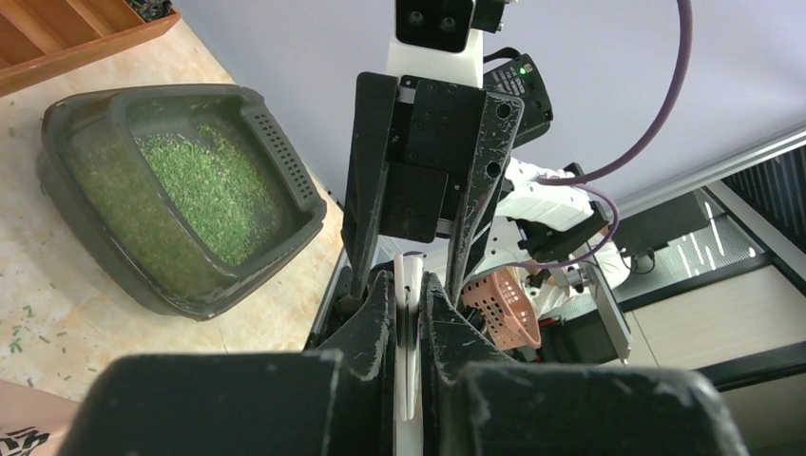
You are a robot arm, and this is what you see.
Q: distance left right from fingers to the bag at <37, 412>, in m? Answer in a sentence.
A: The horizontal offset in the image from the tool tip to the bag at <37, 412> is 0.028 m to the left.
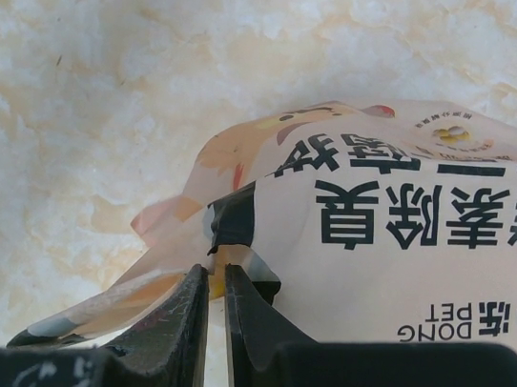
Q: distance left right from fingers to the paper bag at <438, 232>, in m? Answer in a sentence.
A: The horizontal offset in the image from the tool tip to the paper bag at <438, 232> is 0.081 m to the right.
